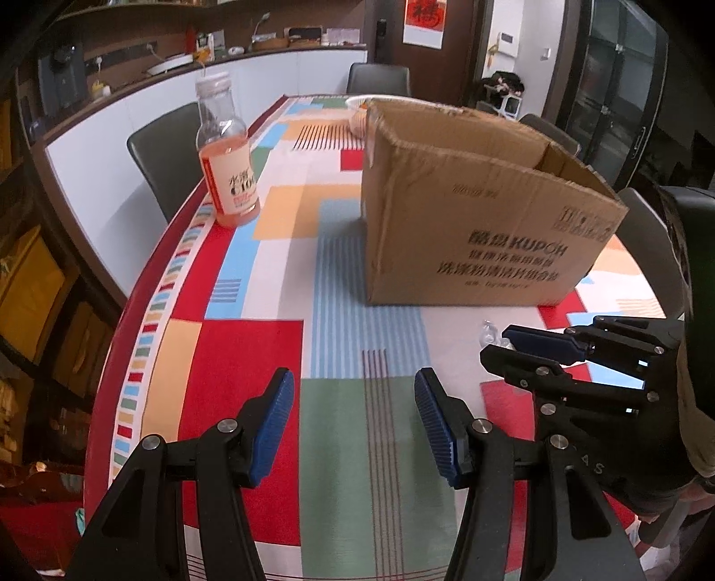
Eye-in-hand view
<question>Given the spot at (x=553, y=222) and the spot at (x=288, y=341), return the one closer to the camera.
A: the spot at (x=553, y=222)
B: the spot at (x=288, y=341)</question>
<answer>A</answer>
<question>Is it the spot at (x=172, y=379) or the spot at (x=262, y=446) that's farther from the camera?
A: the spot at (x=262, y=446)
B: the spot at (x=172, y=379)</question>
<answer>B</answer>
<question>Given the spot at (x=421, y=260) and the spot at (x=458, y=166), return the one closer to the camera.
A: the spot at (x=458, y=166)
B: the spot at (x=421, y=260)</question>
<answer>A</answer>
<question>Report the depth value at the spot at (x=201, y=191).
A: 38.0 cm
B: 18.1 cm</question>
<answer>A</answer>
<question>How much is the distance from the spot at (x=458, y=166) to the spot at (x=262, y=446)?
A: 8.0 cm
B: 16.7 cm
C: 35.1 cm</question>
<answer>B</answer>
